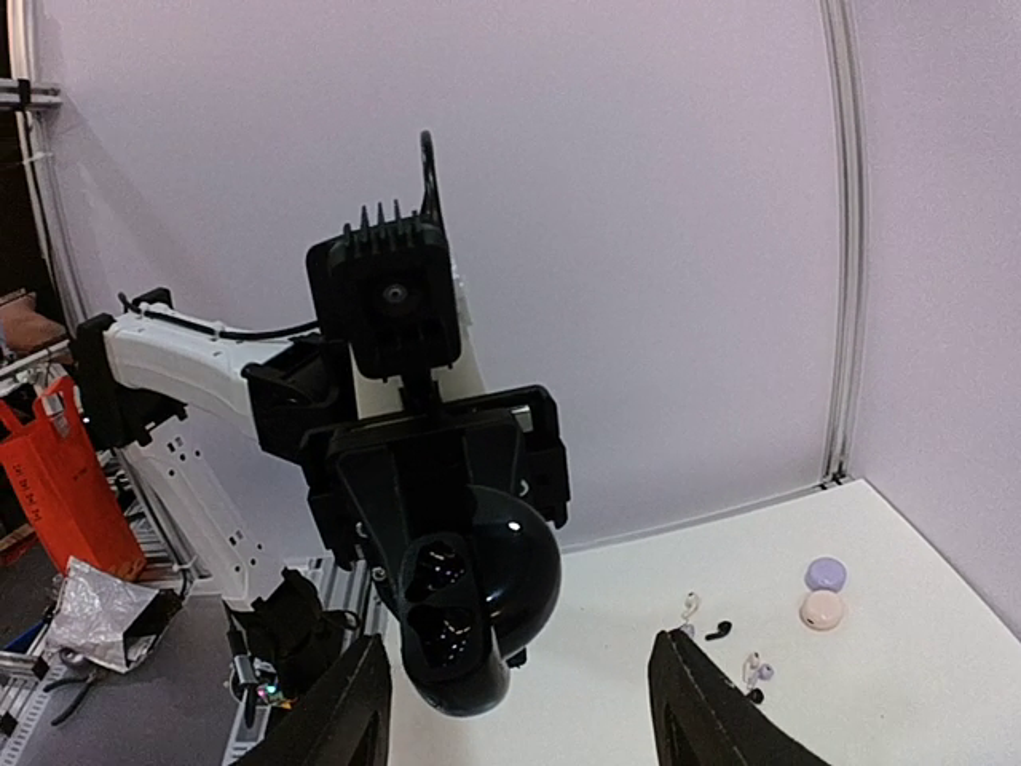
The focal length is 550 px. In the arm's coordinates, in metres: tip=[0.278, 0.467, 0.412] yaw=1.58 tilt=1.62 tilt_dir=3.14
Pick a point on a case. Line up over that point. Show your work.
Case: pixel (474, 599)
Spot straight below the gripper: below the picture
Gap right in the picture ≈ -0.010 m
Gap up in the picture ≈ 0.020 m
Picture right, in the arm's axes = (cos(yaw), sin(yaw)) = (cos(1.58), sin(1.58)) = (-0.009, 1.000)
Picture up, in the arm's axes = (-sin(yaw), cos(yaw)) = (-1.000, -0.009)
Move = gap right × picture right + gap up × picture up = -0.010 × (-0.009, 1.000) + 0.020 × (-1.000, -0.009) = (-0.020, -0.010) m
Goal = tip + move = (0.278, 0.467) + (-0.020, -0.010) = (0.258, 0.457) m
Distance to move = √((-0.020)² + (-0.010)²) = 0.022 m
Lined up already (within 0.02 m)? 0.022 ≥ 0.02, so no
